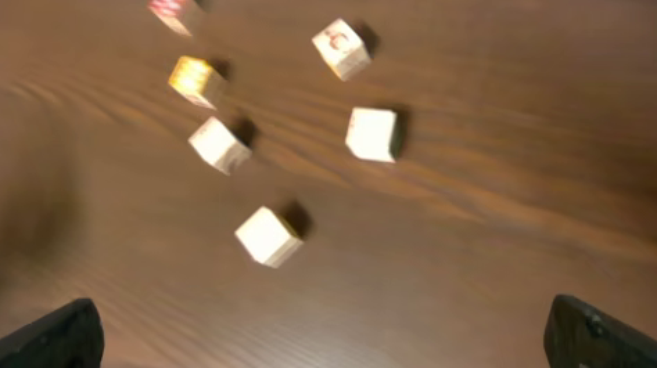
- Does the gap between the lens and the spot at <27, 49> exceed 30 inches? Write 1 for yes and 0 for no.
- 0
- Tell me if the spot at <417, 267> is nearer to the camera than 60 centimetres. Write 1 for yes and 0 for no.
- 1
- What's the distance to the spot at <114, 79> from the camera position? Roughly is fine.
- Close to 47 centimetres.
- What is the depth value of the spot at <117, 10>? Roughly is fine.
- About 51 centimetres from the camera.
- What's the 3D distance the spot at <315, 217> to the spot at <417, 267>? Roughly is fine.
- That's roughly 9 centimetres.
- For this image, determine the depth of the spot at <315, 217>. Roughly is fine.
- That's 36 centimetres.
